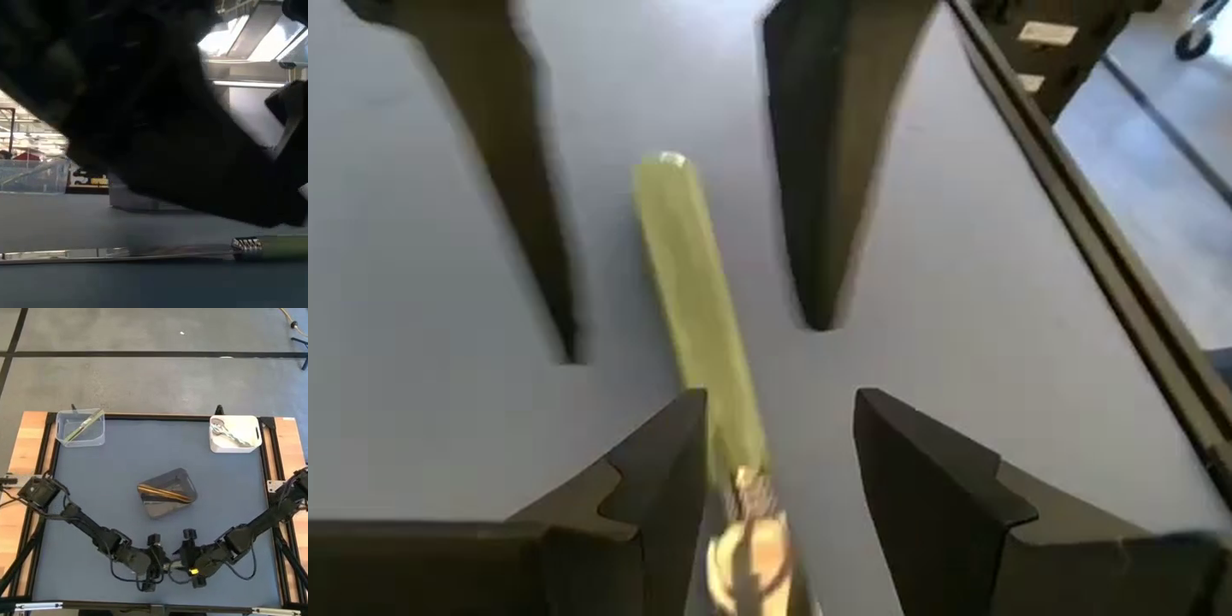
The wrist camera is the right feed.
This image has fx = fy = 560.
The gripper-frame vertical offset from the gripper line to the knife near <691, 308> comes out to 0.4 in up.
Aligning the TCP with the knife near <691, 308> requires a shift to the left.
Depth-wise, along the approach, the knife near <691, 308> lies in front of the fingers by 1.2 in.
